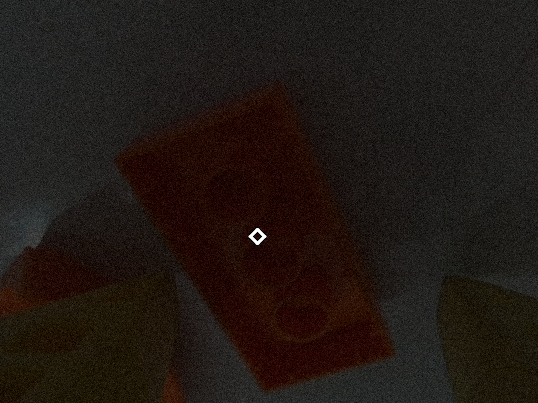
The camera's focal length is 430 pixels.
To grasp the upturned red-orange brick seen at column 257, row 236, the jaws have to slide left.
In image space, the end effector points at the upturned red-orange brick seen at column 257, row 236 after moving up.
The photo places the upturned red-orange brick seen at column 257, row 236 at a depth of 0.080 m.
